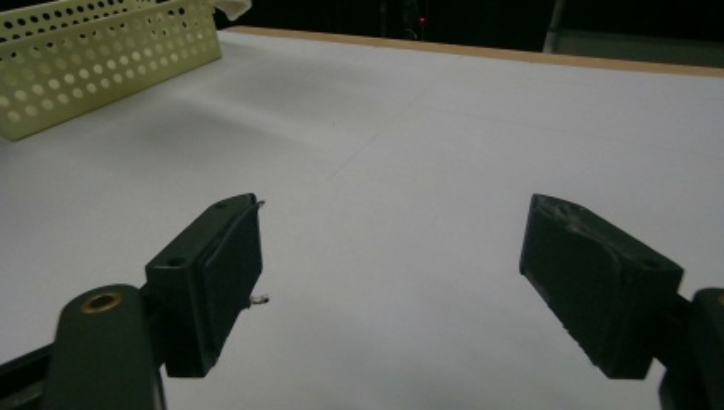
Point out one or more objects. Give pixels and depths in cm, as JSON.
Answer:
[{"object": "basket", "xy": [103, 58], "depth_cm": 39.2}]

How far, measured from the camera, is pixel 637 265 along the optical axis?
65 mm

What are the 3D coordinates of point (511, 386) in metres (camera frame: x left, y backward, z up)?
(-0.059, -0.144, -0.071)

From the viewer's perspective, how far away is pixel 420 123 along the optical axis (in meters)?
0.320

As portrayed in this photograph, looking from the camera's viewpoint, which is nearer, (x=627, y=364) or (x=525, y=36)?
(x=627, y=364)

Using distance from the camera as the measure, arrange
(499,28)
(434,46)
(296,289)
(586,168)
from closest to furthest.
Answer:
(296,289)
(586,168)
(434,46)
(499,28)

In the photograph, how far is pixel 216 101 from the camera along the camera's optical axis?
15.47 inches

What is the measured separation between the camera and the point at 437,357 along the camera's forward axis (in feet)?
0.514

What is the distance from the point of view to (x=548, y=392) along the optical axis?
14.2 cm

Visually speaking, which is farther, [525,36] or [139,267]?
[525,36]

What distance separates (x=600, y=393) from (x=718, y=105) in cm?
29.4

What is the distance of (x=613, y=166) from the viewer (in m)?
0.249

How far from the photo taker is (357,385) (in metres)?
0.151

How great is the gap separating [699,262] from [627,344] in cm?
16.1

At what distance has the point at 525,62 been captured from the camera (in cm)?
42.1

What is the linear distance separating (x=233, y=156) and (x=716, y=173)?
13.23 inches

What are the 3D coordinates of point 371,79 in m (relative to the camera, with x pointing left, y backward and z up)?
(-0.011, -0.407, 0.137)

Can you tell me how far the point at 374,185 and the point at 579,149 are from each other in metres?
0.152
